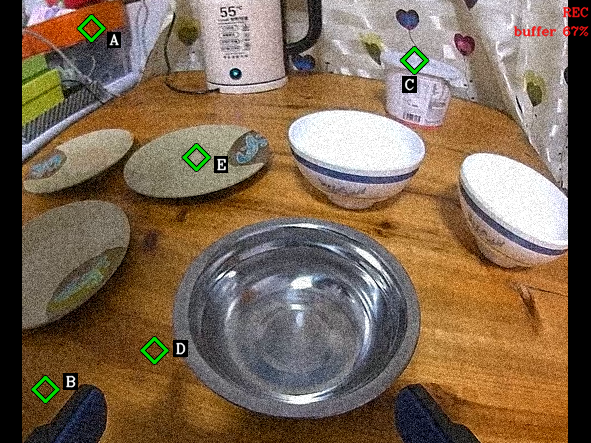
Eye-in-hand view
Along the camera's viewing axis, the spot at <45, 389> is 15.9cm out.
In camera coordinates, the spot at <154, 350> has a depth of 18.8cm.
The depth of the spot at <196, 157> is 35.9cm.
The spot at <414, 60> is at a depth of 44.5cm.
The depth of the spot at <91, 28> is 59.4cm.
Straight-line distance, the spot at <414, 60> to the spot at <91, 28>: 65.6cm.
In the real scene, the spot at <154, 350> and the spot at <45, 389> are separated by 8.2cm, point to point.
